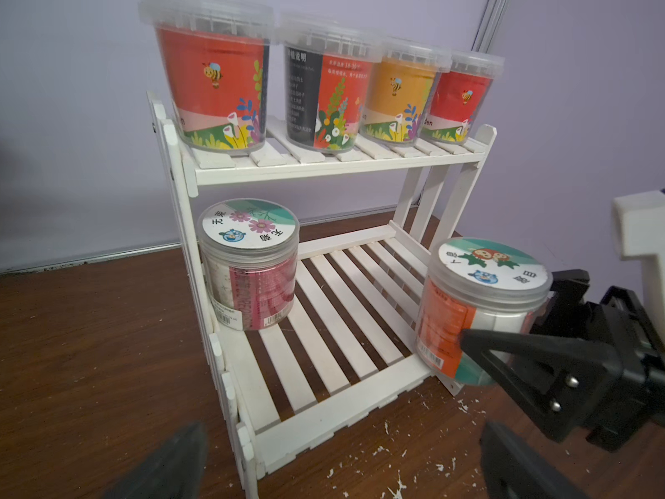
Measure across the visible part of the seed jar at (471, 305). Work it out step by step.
Actual span ≈ 11.3 cm
Edges: (432, 369), (509, 246)
Span in the image = √((509 - 432)² + (369 - 246)²) = 145 px
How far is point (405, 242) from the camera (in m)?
0.409
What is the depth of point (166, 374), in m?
0.355
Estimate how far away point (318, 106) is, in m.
0.181
